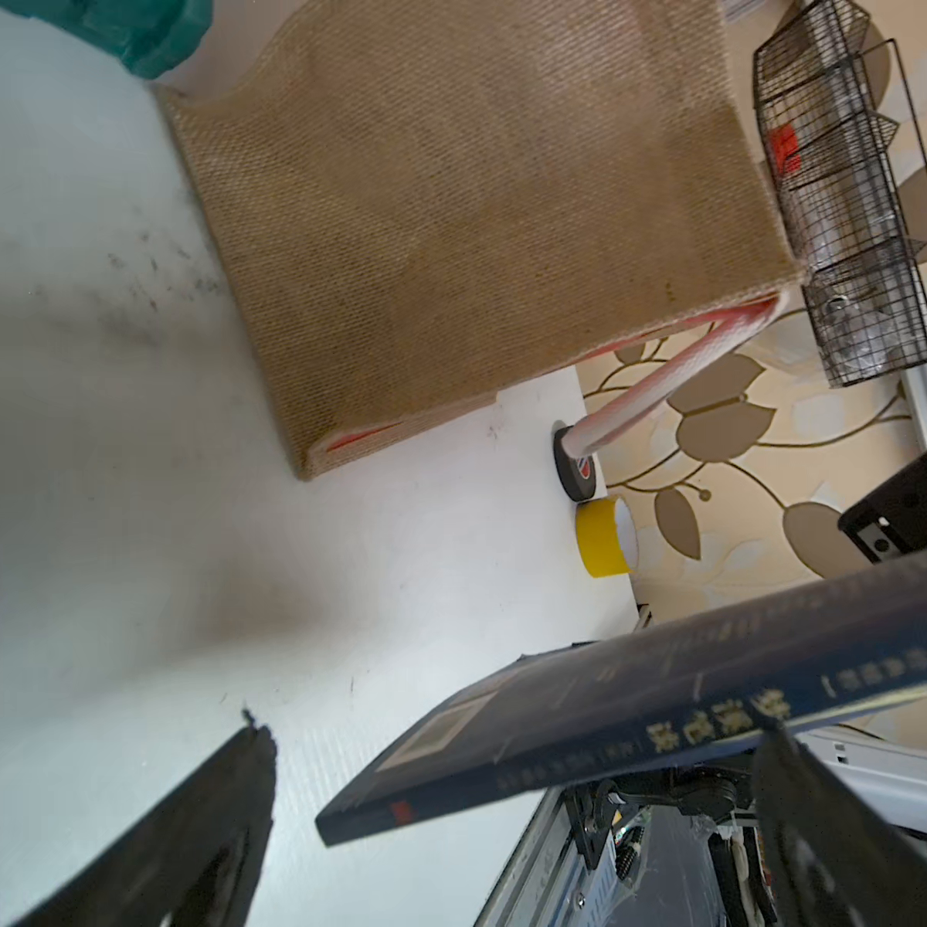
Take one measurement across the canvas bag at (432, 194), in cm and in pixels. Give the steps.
Actual size ≈ 23.9 cm
Opposite edges: (224, 270), (730, 86)
Size in pixels = sqrt((730 - 224)^2 + (270 - 86)^2) = 538 px
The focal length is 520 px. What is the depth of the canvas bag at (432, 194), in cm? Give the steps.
Distance from the camera = focal length * actual size / size in pixels = 520 * 23.9 / 538 = 23.1 cm
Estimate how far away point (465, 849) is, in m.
0.32
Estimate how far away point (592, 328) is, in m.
0.21
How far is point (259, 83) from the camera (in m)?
0.24
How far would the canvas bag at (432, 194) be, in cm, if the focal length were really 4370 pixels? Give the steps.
Distance from the camera = focal length * actual size / size in pixels = 4370 * 23.9 / 538 = 194.1 cm
